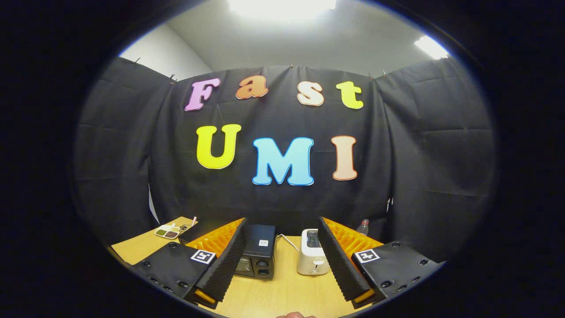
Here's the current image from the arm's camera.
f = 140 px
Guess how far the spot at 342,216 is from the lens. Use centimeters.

approx. 74.3 cm

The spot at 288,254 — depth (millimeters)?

approx. 518 mm

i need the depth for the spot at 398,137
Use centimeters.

approx. 73.9 cm

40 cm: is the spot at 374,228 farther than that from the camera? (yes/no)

yes

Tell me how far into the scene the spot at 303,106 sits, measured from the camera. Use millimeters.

approx. 795 mm

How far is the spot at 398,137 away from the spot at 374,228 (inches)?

approx. 28.8 in

